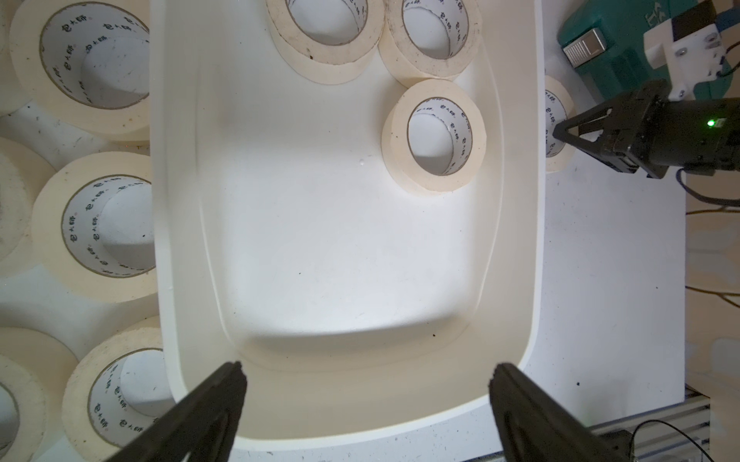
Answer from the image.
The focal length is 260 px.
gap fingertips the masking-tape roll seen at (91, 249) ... 27.5 cm
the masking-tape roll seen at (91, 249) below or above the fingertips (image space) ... above
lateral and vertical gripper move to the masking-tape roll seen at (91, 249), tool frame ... left 24.1 cm, down 2.7 cm
